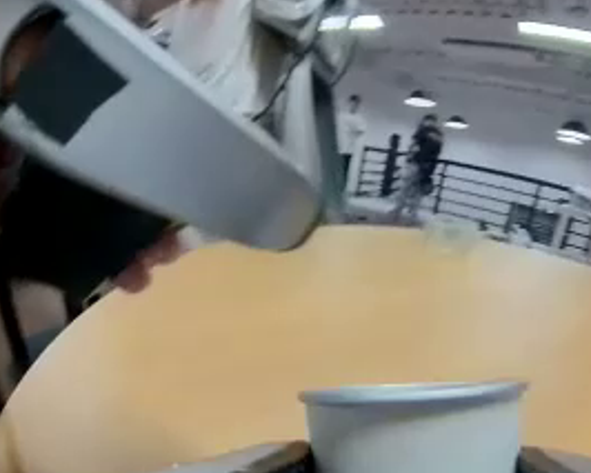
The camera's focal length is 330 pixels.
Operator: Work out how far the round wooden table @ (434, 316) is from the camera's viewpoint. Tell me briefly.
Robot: Maybe 33.3cm.
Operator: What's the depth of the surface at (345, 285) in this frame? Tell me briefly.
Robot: About 41.0cm.
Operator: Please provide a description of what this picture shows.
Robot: The picture shows a pale cup held close to the camera at a light wood-coloured table with a curved edge, with a large grey object at the upper left and people standing near a dark railing in the background.
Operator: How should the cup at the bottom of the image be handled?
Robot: The cup should be gripped gently by its sides and kept upright.
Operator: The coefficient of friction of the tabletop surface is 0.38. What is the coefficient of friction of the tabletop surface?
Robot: The coefficient of friction of the tabletop surface is 0.38.
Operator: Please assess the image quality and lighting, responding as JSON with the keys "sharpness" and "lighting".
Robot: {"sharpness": "blurry", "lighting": "bright indoor lighting from ceiling lights"}
